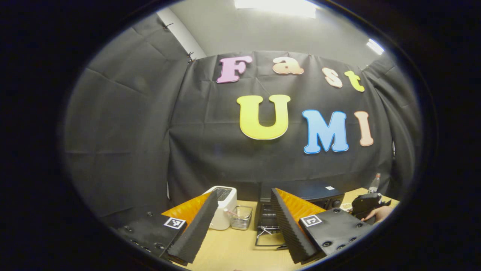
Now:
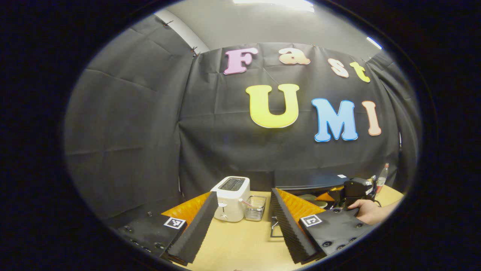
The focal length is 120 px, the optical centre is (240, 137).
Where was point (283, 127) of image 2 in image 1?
[273, 138]
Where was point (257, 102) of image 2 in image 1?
[247, 112]
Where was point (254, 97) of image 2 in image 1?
[245, 107]
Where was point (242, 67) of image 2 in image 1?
[235, 76]
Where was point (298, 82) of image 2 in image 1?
[290, 93]
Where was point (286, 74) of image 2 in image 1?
[278, 84]
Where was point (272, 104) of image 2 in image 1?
[262, 115]
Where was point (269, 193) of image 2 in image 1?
[255, 203]
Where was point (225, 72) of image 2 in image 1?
[218, 80]
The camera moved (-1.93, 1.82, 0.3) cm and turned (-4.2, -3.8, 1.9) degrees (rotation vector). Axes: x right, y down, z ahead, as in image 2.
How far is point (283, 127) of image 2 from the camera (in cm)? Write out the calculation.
Same point in image 1: (273, 138)
Lens distortion: small
Corrected for the turn = (273, 138) rotated by (4.2, 3.8, -1.9) degrees = (282, 128)
Shift in x = 282 − 283 = -1 px, too small to triangulate
Depth ≈ 68.1 cm
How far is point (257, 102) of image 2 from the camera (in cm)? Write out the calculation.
Same point in image 1: (247, 112)
Lens distortion: too large to triangulate
Depth ≈ 73.2 cm
